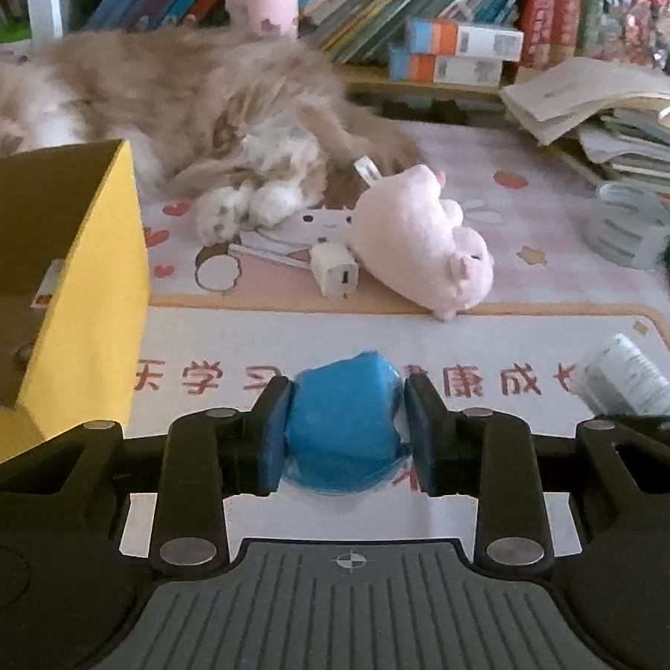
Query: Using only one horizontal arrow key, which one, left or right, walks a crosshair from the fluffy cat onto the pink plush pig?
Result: right
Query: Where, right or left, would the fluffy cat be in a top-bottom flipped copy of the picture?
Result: left
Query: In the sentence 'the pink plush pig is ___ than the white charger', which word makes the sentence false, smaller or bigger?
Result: smaller
